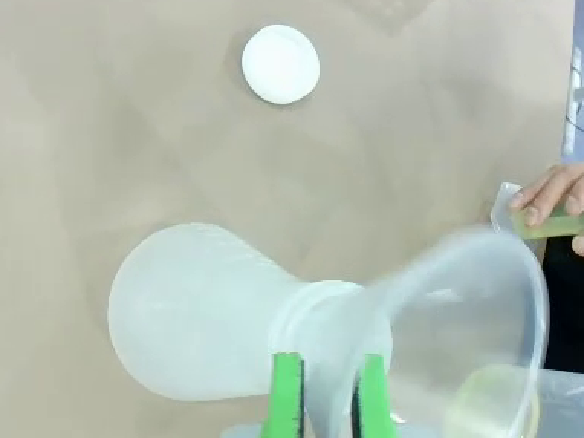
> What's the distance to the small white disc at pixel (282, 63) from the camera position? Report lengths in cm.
Close to 36.0 cm.
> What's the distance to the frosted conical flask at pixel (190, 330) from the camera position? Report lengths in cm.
Close to 33.0 cm.
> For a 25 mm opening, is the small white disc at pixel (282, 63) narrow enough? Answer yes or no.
no
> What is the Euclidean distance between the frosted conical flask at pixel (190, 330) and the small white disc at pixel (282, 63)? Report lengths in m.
Approximately 0.186 m.
